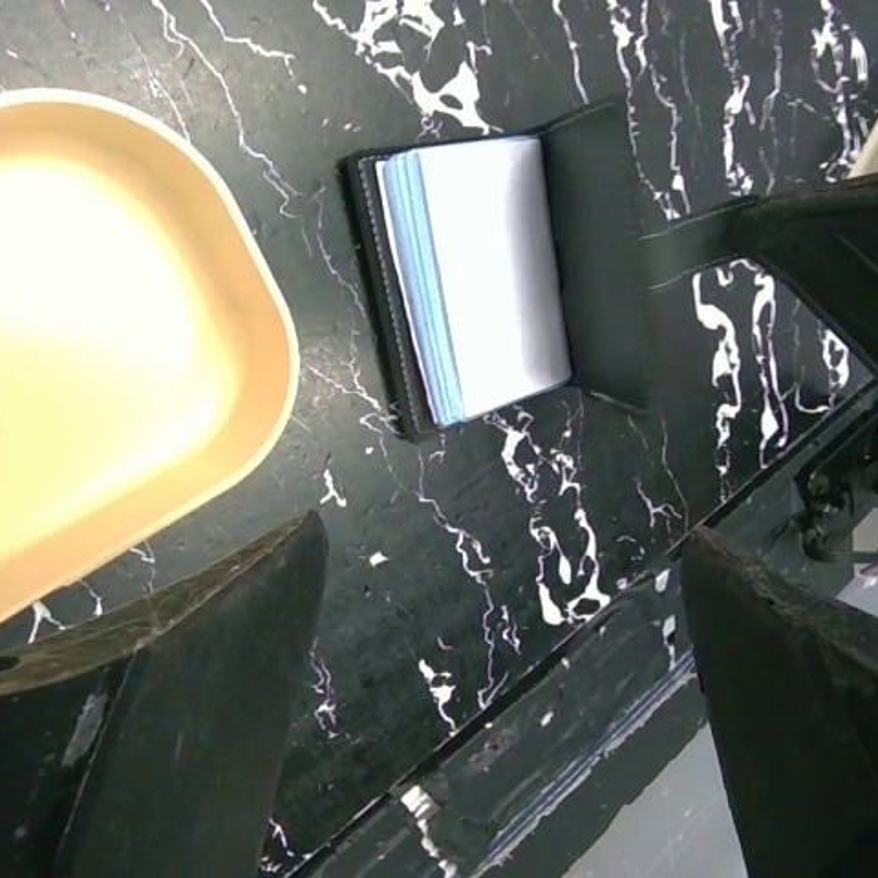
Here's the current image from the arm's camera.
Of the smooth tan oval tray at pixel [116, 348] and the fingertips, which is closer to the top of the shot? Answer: The smooth tan oval tray at pixel [116, 348]
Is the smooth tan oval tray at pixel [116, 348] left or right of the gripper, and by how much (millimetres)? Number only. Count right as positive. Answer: -112
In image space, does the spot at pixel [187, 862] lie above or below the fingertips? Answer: Below
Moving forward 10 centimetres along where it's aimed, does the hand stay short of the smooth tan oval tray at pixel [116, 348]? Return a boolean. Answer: False
